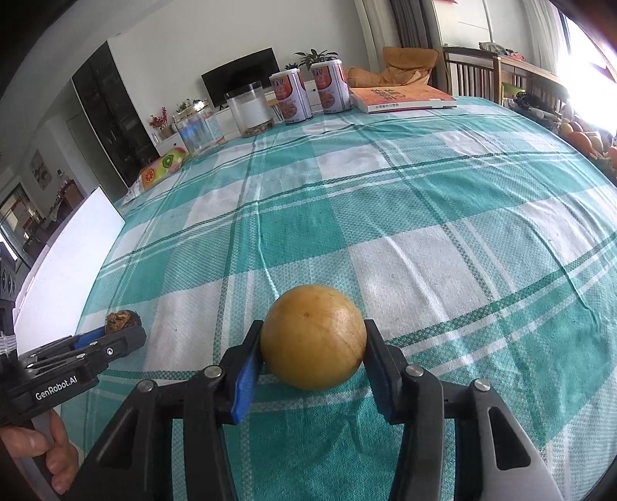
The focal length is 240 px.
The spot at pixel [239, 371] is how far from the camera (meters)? 0.078m or so.
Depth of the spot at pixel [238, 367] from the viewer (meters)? 0.079m or so.
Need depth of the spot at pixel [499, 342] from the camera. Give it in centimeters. The spot at pixel [499, 342] sits about 9.7cm away.
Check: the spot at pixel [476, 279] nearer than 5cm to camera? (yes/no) No.
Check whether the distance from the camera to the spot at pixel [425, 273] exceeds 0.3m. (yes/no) No.
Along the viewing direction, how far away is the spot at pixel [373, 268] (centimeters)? About 15.2cm from the camera.
